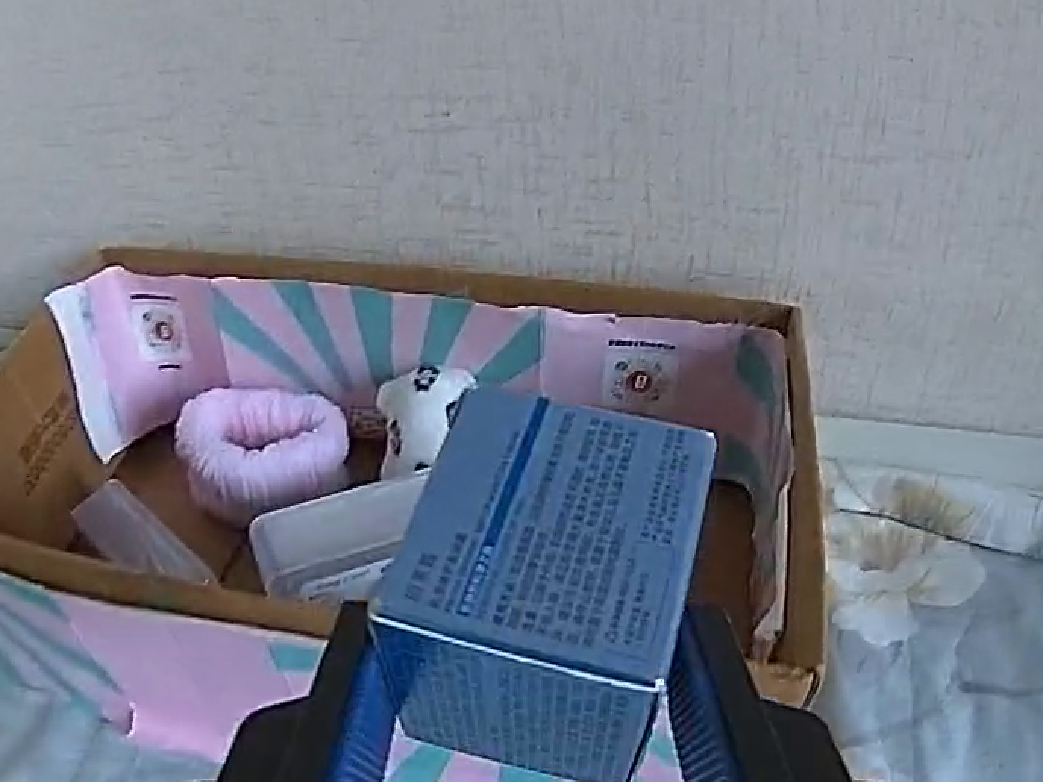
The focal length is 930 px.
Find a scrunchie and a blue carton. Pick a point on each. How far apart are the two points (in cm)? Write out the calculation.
Scrunchie: pixel (259, 450), depth ≈ 36.5 cm
Blue carton: pixel (528, 608), depth ≈ 10.3 cm
Offset across the image ≈ 10.7 cm
Depth offset = 36.5 − 10.3 = 26.2 cm
Distance = √(offset across the image² + depth offset²) = √(10.7² + 26.2²) = 28.3 cm
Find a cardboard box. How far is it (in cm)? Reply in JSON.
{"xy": [6, 472], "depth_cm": 33.3}
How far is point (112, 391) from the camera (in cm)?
40.0
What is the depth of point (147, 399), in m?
0.419
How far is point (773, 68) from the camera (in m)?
0.299
